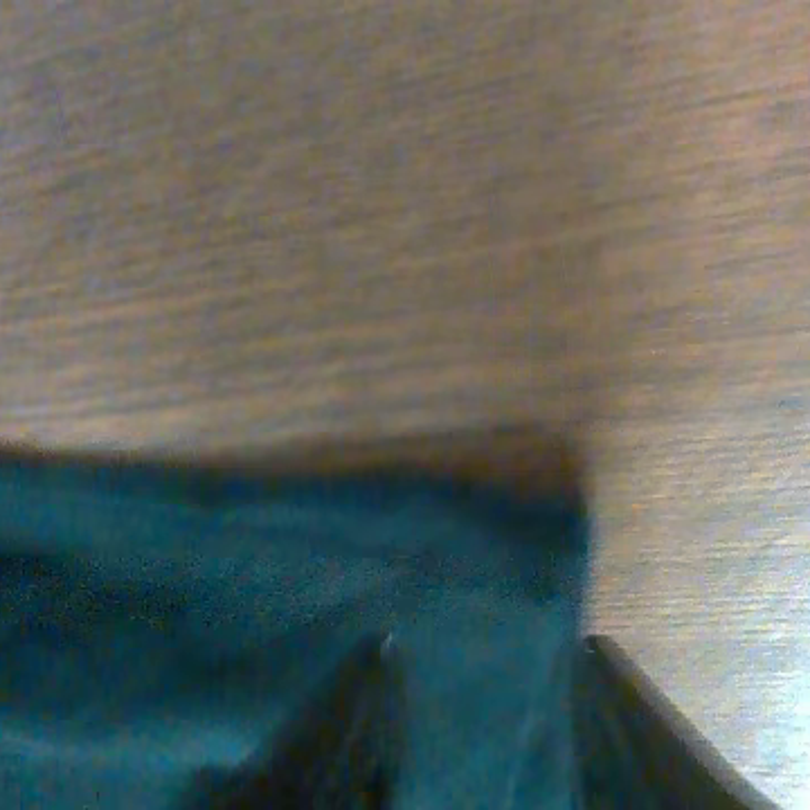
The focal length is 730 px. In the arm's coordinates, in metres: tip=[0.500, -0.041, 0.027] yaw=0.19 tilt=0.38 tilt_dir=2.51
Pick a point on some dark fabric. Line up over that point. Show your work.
Dark fabric: pixel (61, 628)
Going straight down, the gripper lands at: (529, 580)
Offset right in the picture ≈ -0.103 m
Offset up in the picture ≈ -0.023 m
Picture right, in the arm's axes = (cos(yaw), sin(yaw)) = (cos(0.19), sin(0.19)) = (0.982, 0.189)
Picture up, in the arm's axes = (-sin(yaw), cos(yaw)) = (-0.189, 0.982)
Move = offset right * picture right + offset up * picture up = -0.103 * (0.982, 0.189) + (-0.023) * (-0.189, 0.982) = (-0.097, -0.042) m
Goal = tip + move = (0.500, -0.041) + (-0.097, -0.042) = (0.403, -0.083) m
Length of the move = sqrt((-0.097)^2 + (-0.042)^2) = 0.106 m
Lined up to begin with (within 0.02 m)? 0.106 >= 0.02, so no
